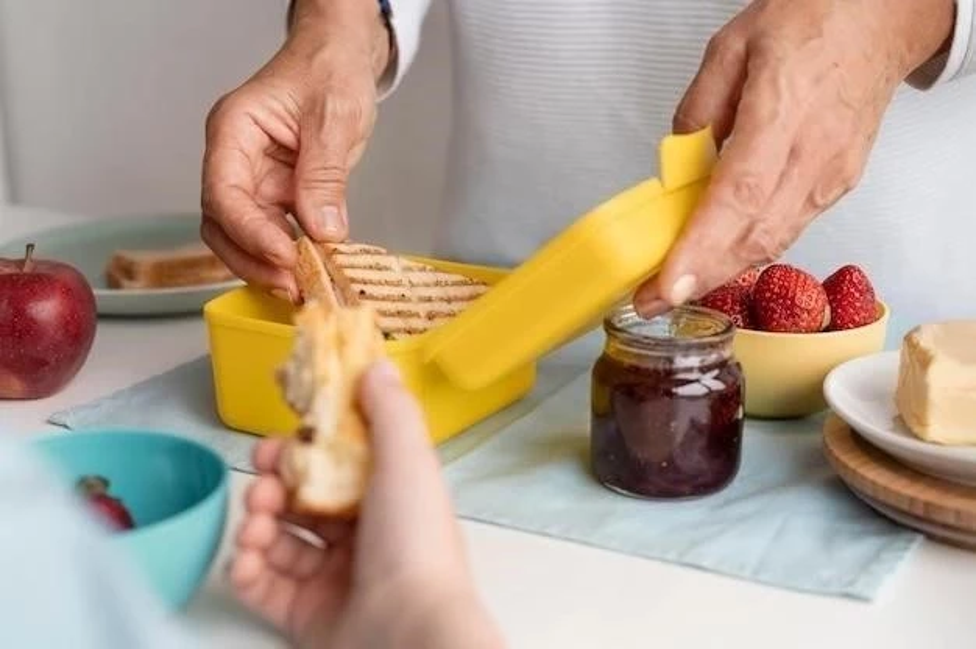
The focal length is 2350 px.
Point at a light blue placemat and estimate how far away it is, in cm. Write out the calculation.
Location: (574, 507)
Opposite edges: (56, 414), (917, 539)
Size in the image = √((917 − 56)² + (539 − 414)²) = 870 px
Physical size ≈ 42.0 cm
Depth = focal length × physical size / size in the image = 2350 × 42.0 / 870 = 113.4 cm
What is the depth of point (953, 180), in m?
1.43
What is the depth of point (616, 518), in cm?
111.4
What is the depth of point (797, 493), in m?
1.14
